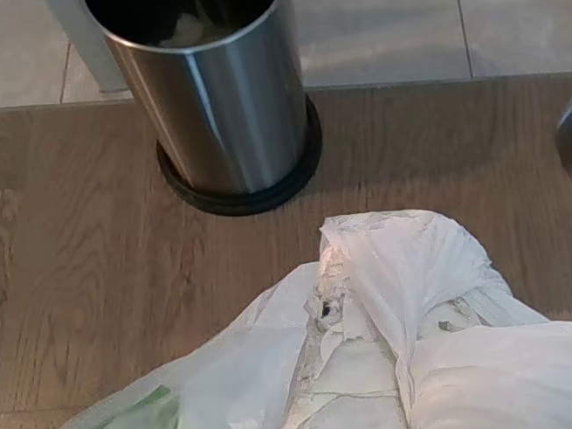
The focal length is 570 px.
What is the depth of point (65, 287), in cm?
73.1
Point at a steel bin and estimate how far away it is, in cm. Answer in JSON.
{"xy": [198, 70], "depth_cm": 50.7}
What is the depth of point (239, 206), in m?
0.742
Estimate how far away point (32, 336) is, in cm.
71.1
